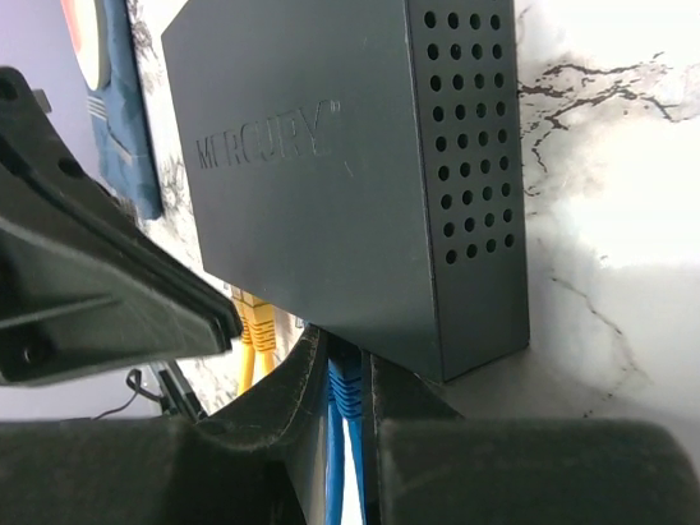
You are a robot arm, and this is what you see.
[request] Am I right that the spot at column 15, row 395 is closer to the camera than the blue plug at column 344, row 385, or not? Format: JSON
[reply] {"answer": false}
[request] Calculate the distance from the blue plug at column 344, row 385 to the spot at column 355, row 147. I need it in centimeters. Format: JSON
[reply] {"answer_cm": 4.6}
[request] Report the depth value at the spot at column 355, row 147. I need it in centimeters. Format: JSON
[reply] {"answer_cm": 9.9}
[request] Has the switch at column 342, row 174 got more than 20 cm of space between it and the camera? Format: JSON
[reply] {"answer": false}
